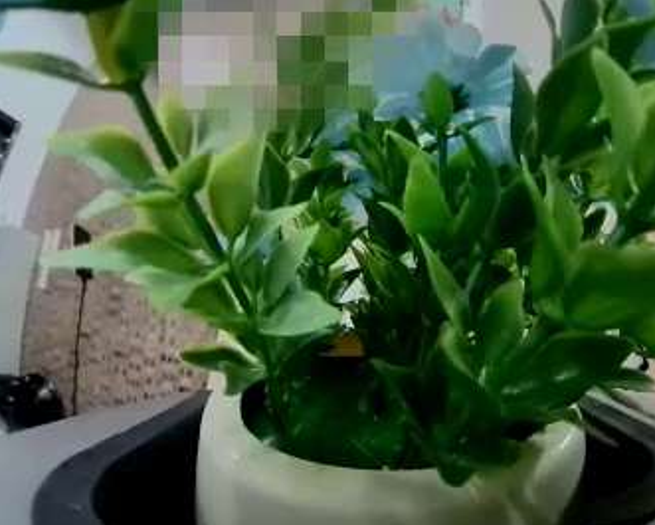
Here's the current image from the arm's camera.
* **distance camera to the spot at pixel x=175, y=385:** 1.92 meters
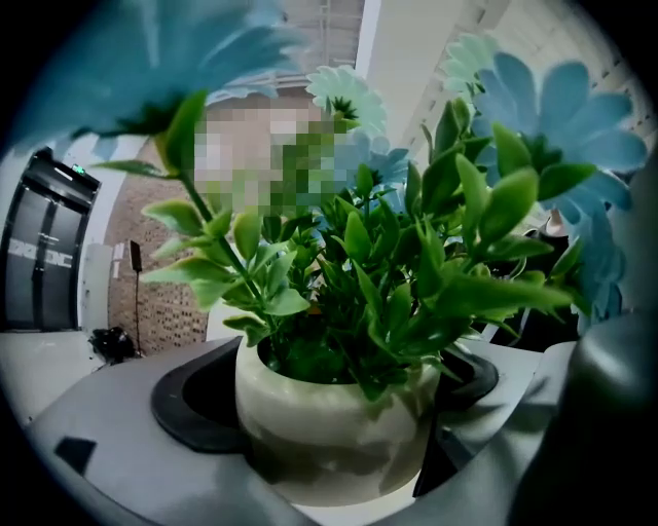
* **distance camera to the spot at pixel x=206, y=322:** 1.41 meters
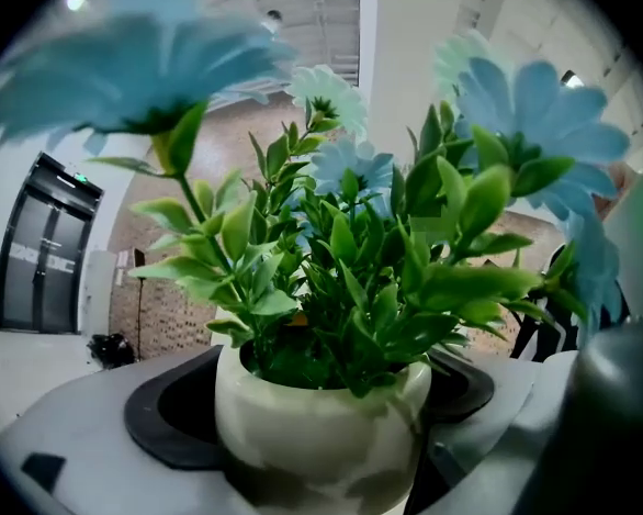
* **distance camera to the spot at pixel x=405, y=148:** 1.20 meters
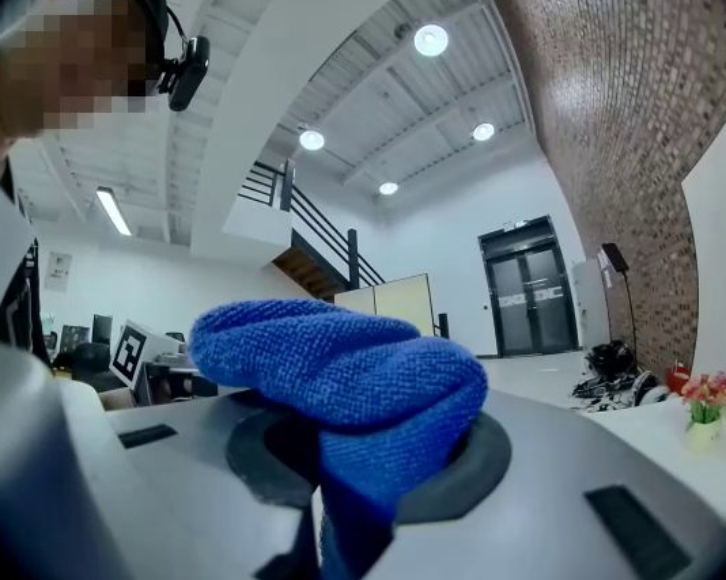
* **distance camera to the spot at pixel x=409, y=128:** 4.48 meters
